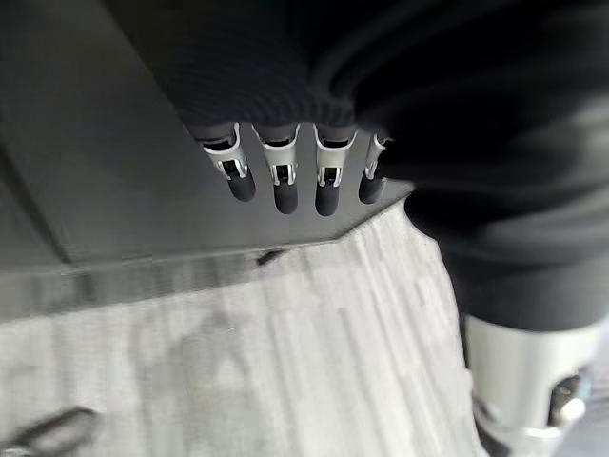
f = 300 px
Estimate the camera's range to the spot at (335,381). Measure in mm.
About 682 mm.
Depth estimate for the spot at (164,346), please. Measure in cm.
It's roughly 53.7 cm from the lens.
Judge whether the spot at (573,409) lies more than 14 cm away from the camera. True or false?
false
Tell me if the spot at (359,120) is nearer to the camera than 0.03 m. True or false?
false
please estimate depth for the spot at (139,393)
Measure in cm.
Roughly 49.5 cm.
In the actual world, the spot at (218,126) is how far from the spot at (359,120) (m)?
The distance is about 0.047 m.
